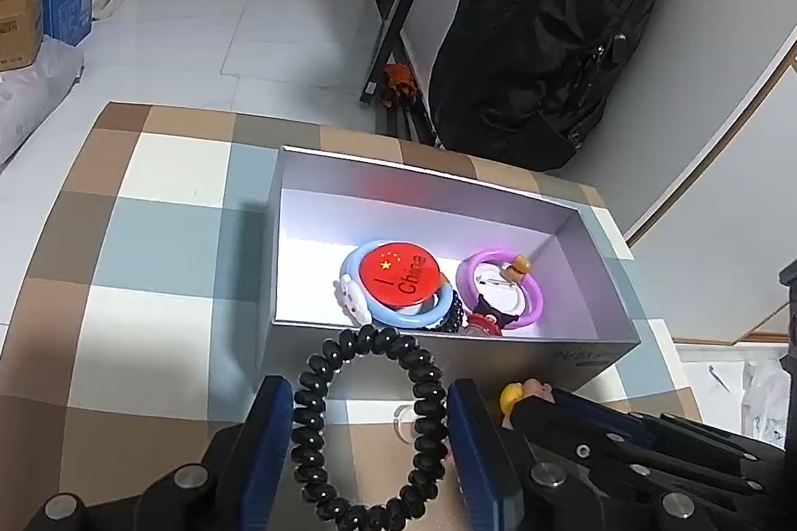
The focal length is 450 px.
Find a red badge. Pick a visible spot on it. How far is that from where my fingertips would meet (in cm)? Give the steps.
Where the fingertips would meet: pixel (365, 398), depth ≈ 13.1 cm
Red badge: pixel (397, 273), depth ≈ 23.7 cm
Forward = object depth − fingertip depth = 23.7 − 13.1 = 10.6 cm
Right of the fingertips ≈ 1.7 cm
Down from the fingertips ≈ -3.9 cm
Total distance = √(forward² + right² + down²) = √(10.6² + 1.7² + (-3.9)²) = 11.4 cm
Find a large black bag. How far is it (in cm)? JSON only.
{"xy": [535, 49], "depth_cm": 44.2}
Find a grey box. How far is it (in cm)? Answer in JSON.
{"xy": [332, 203], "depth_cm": 23.4}
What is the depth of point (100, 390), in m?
0.167
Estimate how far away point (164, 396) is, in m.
0.177
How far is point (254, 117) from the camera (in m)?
0.310
